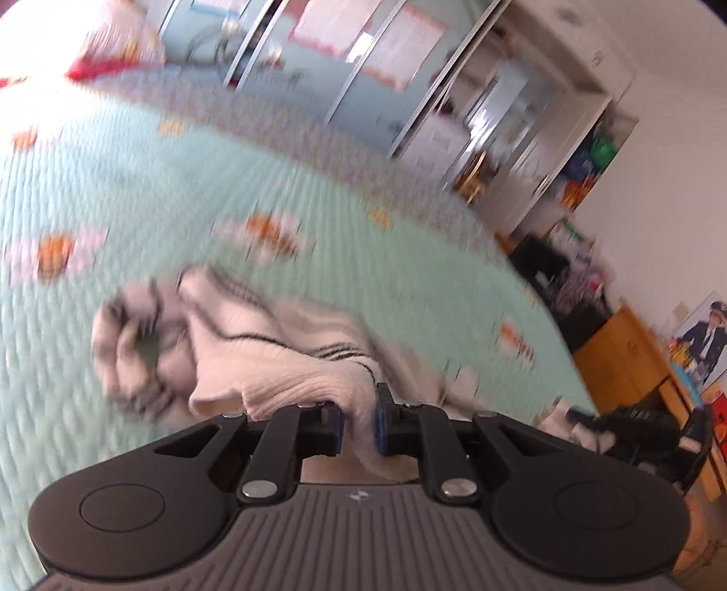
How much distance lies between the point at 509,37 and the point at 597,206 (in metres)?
1.528

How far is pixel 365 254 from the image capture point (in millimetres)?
641

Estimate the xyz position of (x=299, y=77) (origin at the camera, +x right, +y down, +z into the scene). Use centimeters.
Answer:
(-40.4, -158.3, 190.4)

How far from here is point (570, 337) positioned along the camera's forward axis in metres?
1.349

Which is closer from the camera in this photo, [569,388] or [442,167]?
[569,388]

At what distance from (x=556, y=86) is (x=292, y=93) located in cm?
254.4

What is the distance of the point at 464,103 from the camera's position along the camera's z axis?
239.5 centimetres

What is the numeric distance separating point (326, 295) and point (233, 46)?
7.550 ft

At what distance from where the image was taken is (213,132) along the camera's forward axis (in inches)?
29.16

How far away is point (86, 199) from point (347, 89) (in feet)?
7.063

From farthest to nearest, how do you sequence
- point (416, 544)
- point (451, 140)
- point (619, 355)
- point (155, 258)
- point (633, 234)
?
point (451, 140) → point (633, 234) → point (619, 355) → point (155, 258) → point (416, 544)

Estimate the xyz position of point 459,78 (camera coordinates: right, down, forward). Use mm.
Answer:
(815, -1847, 2177)

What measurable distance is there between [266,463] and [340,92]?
2.469 metres

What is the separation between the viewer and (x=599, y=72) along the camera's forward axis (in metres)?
1.707

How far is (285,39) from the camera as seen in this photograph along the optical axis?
170.4cm

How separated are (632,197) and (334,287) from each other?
7.931 feet

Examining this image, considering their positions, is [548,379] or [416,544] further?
[548,379]

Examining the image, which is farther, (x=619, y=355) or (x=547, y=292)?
(x=547, y=292)

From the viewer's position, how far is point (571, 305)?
146.6 cm

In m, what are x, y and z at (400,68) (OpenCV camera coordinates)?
(0.292, -1.657, 1.908)

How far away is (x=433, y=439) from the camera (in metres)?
0.080

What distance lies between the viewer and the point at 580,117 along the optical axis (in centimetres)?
205.1

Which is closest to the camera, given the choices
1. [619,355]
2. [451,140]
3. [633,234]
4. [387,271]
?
[387,271]
